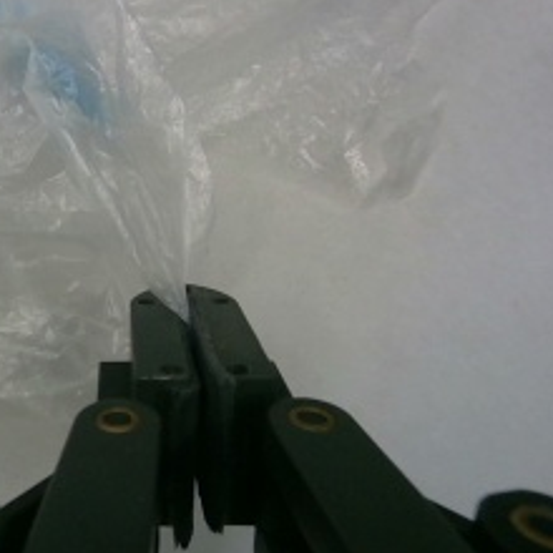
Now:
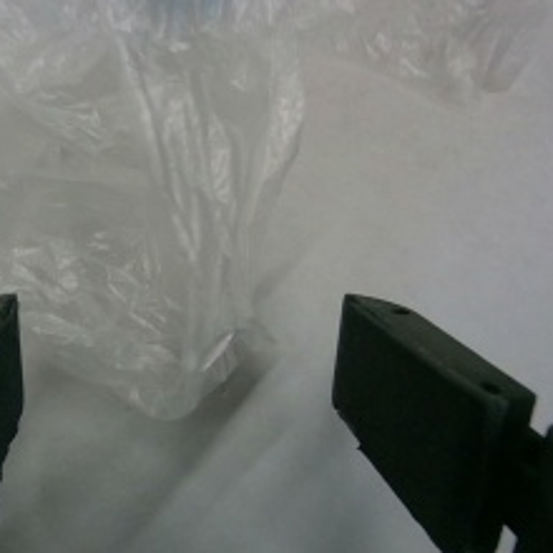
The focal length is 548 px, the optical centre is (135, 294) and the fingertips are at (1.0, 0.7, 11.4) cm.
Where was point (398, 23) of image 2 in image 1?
[296, 111]
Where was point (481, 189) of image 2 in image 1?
[390, 295]
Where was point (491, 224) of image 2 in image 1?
[404, 335]
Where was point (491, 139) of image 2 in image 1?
[396, 235]
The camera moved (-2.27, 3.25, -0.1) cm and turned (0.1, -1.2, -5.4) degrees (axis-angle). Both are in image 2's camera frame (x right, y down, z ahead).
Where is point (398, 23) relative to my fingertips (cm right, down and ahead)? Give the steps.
Match in image 1: (296, 111)
Lens distortion: small
Without the rotation = (296, 111) rotated by (-0.1, 1.2, 5.4) degrees = (325, 127)
Disparity in y = 127 - 23 = 104 px
Pixels from centre = 127 - 294 = -167 px
Depth = (focal length * move down - pixels from centre * move ahead) / disparity = (548 * 3.25 - (-167) * (-0.1)) / 104 = (1781 - 16.7) / 104 = 1764.3 / 104 = 17.0 cm
Right of the camera: about 8.2 cm
Down from the camera: about -8.6 cm
Offset = (right, down, depth) - fingertips = (8.2, -8.6, 17.0) - (1.0, 0.7, 11.4) = (7.2, -9.3, 5.6) cm
Would closing now pinch that exact spot? no
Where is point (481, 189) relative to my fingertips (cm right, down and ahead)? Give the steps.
Match in image 1: (390, 295)
Lens distortion: small
Without the rotation = (390, 295) rotated by (-0.1, 1.2, 5.4) degrees = (403, 321)
Disparity in y = 321 - 189 = 132 px
Pixels from centre = 321 - 294 = 27 px
Depth = (focal length * move down - pixels from centre * move ahead) / disparity = (548 * 3.25 - 27 * (-0.1)) / 132 = (1781 - (-2.7)) / 132 = 1783.7 / 132 = 13.5 cm
Right of the camera = (x - centre x) * depth / focal length = (481 - 135) * 13.5 / 548 = 8.5 cm
Down from the camera = (y - centre y) * depth / focal length = (189 - 294) * 13.5 / 548 = -2.6 cm
Offset = (right, down, depth) - fingertips = (8.5, -2.6, 13.5) - (1.0, 0.7, 11.4) = (7.5, -3.3, 2.1) cm
Would closing now pinch that exact spot? no
